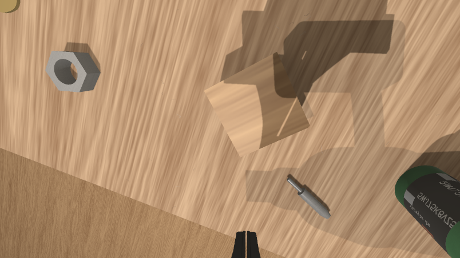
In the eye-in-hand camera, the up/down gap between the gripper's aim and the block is 2.7 inches up.
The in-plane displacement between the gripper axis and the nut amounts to 6.3 inches left and 3.7 inches up.
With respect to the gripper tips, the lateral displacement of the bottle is 5.3 inches right.
